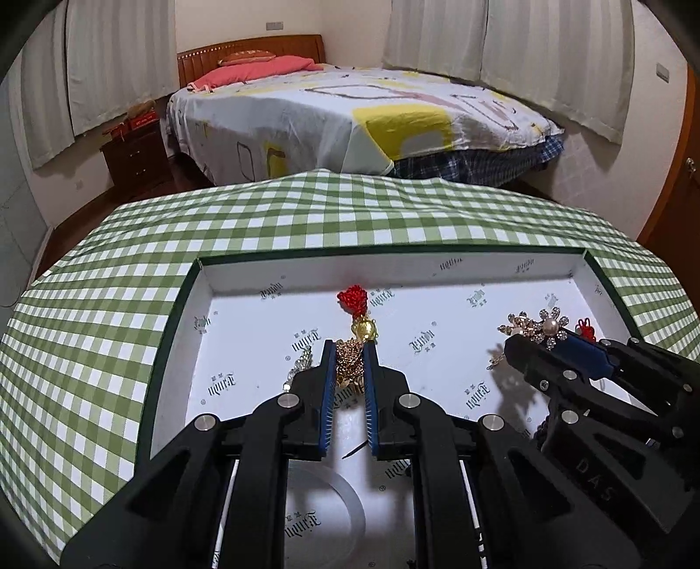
Query: What distance separates the point at column 455, row 404 from the camera?
Result: About 13.2 centimeters
Query: Is the point at column 459, row 200 more than 14 centimeters from where the picture was taken?
Result: Yes
Query: How far is the point at column 301, row 382 from me, looking through this camera?
Result: About 9.1 centimeters
Query: Going by depth from the camera, is the point at column 204, row 348 the nearer one relative to the point at column 546, row 369?
Result: No
Query: How far does the camera sit from the point at column 350, row 265?
Result: About 17.6 centimeters
Query: What distance is the point at column 327, row 321 from the camera at?
Result: About 16.9 centimeters
